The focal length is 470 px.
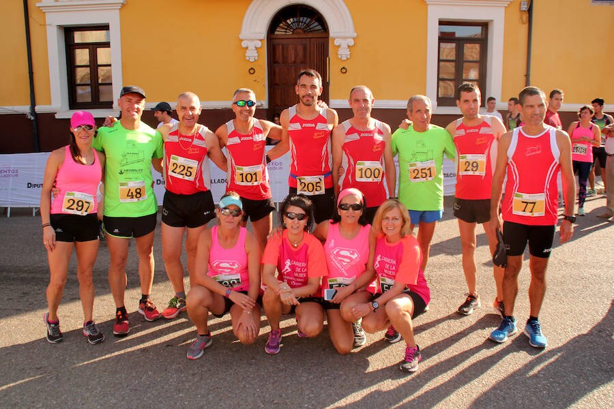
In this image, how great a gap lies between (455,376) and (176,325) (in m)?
2.32

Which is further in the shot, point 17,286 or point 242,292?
point 17,286

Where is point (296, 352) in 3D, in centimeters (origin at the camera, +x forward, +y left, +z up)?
(351, 8, -111)

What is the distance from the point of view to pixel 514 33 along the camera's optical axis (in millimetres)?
10773

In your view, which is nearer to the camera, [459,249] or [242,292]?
[242,292]

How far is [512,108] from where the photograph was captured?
10.5 meters

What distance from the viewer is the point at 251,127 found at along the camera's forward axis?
424 centimetres

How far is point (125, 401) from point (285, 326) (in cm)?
148

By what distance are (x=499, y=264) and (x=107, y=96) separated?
35.3 ft

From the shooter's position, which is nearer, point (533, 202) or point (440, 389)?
point (440, 389)

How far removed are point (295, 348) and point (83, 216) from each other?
6.44 feet

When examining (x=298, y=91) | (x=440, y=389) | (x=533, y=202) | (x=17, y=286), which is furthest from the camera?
(x=17, y=286)

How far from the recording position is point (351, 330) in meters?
3.49

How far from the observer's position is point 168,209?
4.16 meters

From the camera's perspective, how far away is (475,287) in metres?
4.52

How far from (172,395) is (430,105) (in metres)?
3.17

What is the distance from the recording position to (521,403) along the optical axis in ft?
9.17

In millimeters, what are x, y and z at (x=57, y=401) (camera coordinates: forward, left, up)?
(2887, 1545, -1219)

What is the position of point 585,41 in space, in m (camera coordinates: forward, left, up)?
(10.95, -6.53, 3.84)

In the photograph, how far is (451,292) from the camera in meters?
4.64

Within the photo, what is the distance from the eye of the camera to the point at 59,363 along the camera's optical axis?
3.36 metres

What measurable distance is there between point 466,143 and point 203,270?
2.53 m

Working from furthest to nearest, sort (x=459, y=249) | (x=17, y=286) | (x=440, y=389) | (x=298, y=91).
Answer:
(x=459, y=249)
(x=17, y=286)
(x=298, y=91)
(x=440, y=389)
